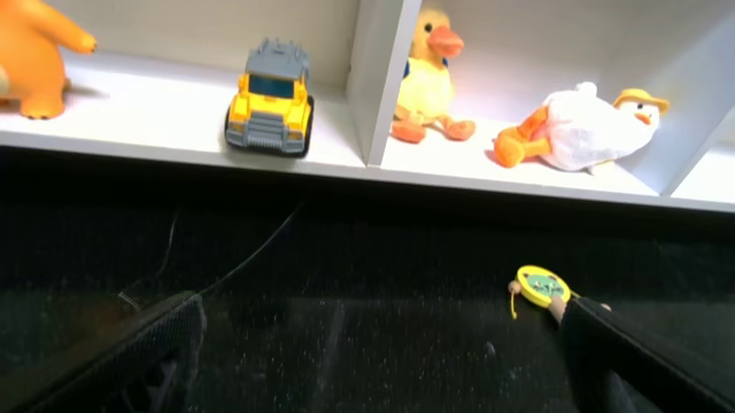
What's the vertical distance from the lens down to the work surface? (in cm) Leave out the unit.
23.8
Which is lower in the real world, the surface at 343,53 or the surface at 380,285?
surface at 380,285
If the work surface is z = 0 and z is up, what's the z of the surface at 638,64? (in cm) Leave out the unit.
18.9
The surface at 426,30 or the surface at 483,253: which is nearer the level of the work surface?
surface at 483,253
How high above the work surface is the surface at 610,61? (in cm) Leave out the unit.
18.0
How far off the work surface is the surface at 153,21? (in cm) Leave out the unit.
12.5
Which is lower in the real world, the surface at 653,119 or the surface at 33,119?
surface at 33,119
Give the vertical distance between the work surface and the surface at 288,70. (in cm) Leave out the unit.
15.3
